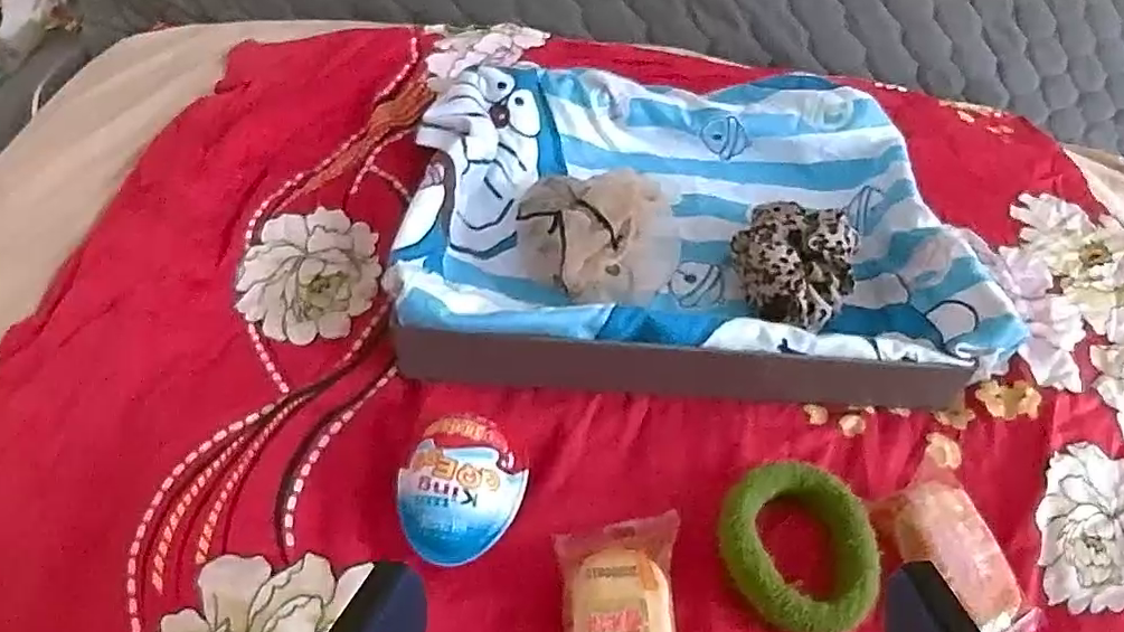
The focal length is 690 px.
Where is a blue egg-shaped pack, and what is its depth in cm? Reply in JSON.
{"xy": [463, 491], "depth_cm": 23.8}
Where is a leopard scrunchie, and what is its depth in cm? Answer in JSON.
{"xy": [793, 264], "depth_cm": 33.1}
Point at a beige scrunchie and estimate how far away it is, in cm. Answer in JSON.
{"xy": [600, 234], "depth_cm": 32.2}
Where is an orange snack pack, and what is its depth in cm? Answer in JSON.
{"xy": [956, 552], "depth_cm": 25.8}
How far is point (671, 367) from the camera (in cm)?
30.1
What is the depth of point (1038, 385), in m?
0.34
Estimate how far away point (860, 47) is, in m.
0.59
